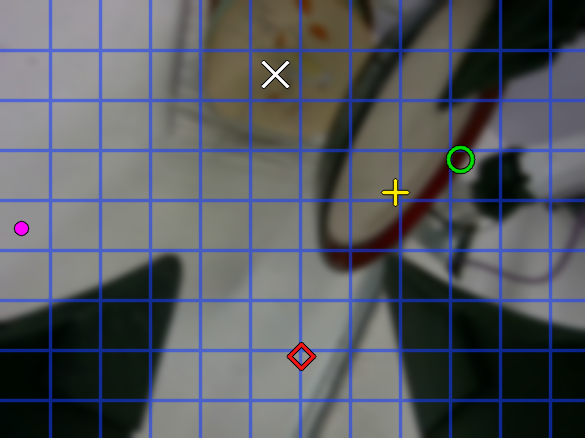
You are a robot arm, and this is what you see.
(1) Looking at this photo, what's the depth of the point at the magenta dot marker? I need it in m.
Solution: 0.346
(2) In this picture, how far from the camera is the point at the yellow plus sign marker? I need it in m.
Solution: 0.275
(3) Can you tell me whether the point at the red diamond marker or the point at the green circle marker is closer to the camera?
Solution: point at the green circle marker
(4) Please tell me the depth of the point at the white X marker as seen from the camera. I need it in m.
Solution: 0.426
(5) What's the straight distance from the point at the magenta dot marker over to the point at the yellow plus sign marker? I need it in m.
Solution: 0.354
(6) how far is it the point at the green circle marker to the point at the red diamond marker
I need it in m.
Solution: 0.292
